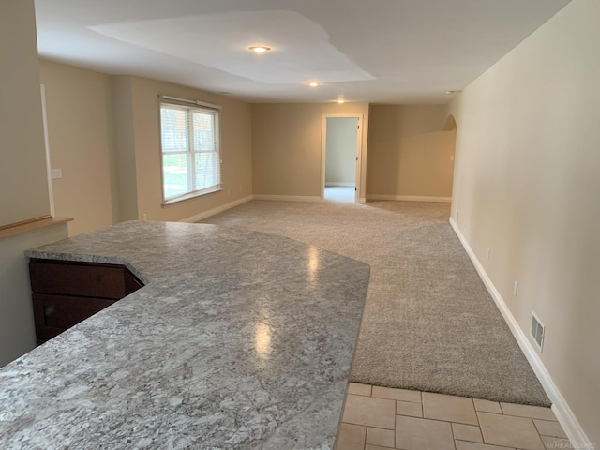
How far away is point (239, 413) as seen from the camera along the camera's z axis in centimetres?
82

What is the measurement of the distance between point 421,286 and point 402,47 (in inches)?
84.8

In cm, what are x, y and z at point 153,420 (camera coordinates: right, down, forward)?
(-27, 36, 79)

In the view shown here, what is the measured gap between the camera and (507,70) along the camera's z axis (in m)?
3.69

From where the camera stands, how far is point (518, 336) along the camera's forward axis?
2.95 meters

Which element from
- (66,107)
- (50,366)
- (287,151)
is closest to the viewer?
(50,366)

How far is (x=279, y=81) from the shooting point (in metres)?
5.66

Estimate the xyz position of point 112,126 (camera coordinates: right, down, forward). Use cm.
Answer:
(-236, -124, 533)

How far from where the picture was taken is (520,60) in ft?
10.8

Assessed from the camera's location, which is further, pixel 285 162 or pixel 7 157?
pixel 285 162

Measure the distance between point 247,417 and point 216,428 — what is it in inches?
2.5

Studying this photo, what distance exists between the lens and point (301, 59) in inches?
161

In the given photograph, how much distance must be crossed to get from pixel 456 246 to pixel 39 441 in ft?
17.9

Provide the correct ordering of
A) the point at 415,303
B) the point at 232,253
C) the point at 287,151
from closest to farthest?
the point at 232,253 < the point at 415,303 < the point at 287,151

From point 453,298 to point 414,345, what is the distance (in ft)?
3.46

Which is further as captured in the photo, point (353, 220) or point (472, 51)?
point (353, 220)

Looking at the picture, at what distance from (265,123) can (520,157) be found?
701cm

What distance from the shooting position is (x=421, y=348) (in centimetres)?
287

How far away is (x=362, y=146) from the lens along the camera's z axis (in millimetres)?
8977

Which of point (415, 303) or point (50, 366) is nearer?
point (50, 366)

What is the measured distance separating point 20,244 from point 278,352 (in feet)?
5.26

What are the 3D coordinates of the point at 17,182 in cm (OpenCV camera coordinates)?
(-139, -21, 209)

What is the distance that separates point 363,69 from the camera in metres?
4.65
